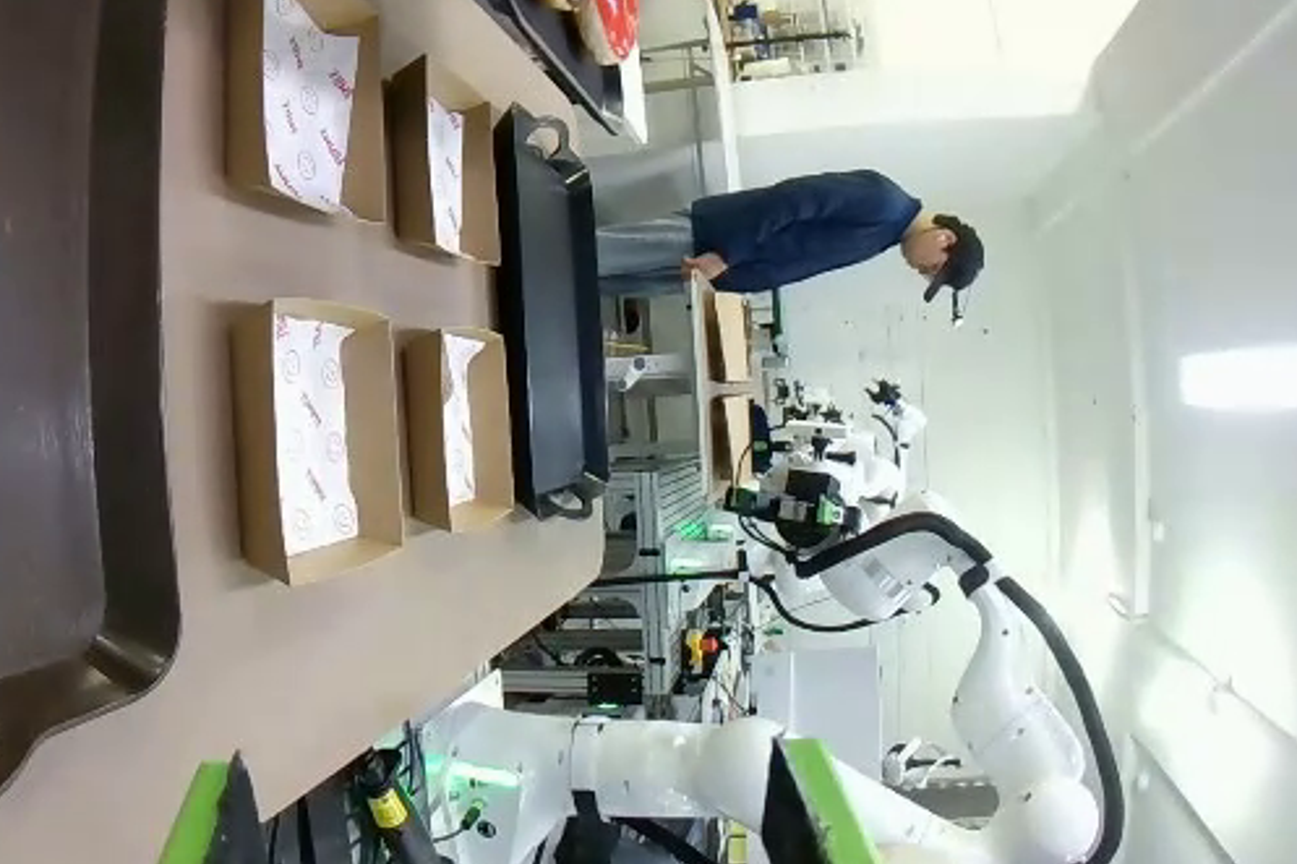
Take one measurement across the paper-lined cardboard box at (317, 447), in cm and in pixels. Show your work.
Physical size ≈ 15.7 cm
Endpoints: (311, 302), (324, 579)
Size in pixels = √((324 - 311)² + (579 - 302)²) = 277 px
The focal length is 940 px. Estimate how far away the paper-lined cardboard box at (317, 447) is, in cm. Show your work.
Distance = focal length · physical size / size in pixels = 940 · 15.7 / 277 = 53.3 cm
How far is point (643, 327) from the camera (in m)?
3.186
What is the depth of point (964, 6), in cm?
375.1
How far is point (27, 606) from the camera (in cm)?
31.8
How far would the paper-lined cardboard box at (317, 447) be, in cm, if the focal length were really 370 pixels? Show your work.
Distance = focal length · physical size / size in pixels = 370 · 15.7 / 277 = 21.0 cm
